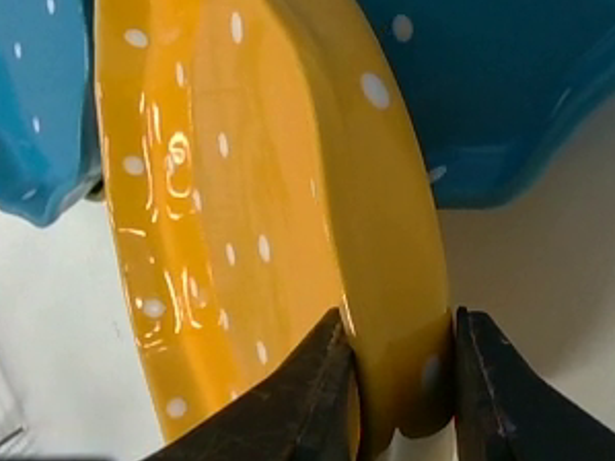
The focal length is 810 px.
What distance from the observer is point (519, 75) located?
0.188m

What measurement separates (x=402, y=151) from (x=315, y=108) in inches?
0.66

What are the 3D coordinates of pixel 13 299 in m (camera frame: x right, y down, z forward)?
(-0.190, 0.045, 0.556)

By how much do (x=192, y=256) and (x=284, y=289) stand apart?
2.68 inches

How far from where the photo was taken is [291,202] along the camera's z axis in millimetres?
193

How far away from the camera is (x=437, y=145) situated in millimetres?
215

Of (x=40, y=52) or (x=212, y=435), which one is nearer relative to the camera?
(x=212, y=435)

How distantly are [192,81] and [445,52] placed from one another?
0.255ft

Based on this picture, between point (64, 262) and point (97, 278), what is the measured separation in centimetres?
3.8

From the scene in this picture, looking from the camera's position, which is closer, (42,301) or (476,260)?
(476,260)

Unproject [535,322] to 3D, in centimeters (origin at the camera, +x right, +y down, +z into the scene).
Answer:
(6.3, 2.5, 21.9)

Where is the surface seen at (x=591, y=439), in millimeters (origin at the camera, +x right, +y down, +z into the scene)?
(29, 22, 82)

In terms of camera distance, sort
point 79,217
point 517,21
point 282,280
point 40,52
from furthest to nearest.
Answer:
point 79,217
point 40,52
point 282,280
point 517,21

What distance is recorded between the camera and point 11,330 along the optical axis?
579 millimetres

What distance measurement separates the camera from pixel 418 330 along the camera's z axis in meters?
0.131

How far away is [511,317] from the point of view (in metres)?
0.225

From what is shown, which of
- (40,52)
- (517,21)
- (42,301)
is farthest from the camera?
(42,301)

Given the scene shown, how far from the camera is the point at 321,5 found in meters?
0.142

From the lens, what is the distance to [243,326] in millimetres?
244

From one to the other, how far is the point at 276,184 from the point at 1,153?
0.776 feet

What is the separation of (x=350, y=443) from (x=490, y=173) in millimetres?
108

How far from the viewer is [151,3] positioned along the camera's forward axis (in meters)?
0.237

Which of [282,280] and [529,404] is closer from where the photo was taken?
[529,404]
